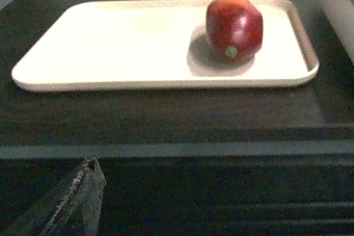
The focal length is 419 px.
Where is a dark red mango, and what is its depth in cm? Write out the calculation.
Location: (234, 27)
Edges: (206, 27), (263, 27)
Size in pixels = 263 - 206 = 57 px
True size: about 5.7 cm
Depth = focal length * true size / size in pixels = 419 * 5.7 / 57 = 41.9 cm
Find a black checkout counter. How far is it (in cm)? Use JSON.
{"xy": [49, 110], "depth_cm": 37.3}
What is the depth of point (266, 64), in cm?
43.3
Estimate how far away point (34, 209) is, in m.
0.08
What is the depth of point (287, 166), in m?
0.36
